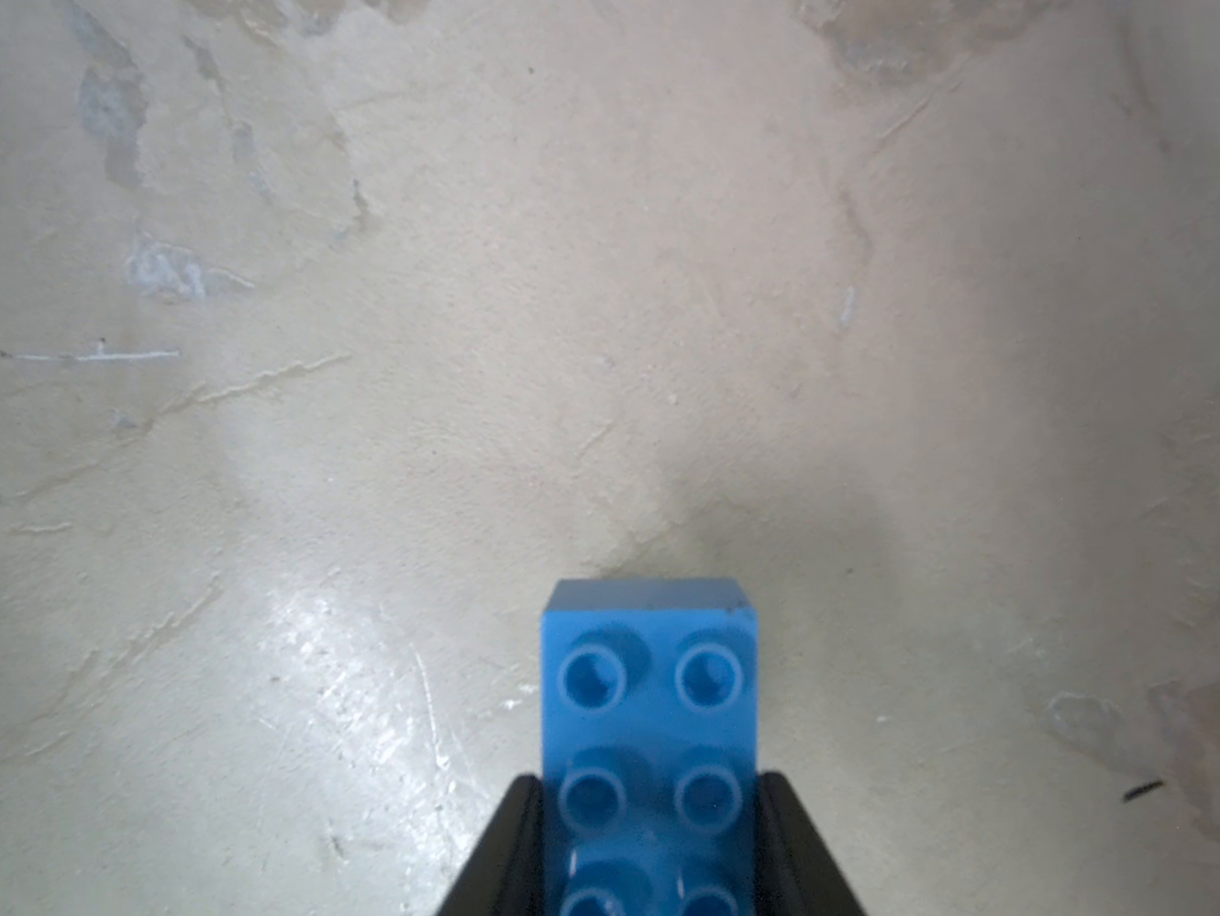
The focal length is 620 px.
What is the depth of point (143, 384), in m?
0.145
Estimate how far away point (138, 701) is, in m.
0.146
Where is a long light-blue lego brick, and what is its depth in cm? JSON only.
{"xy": [647, 645], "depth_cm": 9.2}
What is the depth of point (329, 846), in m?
0.149
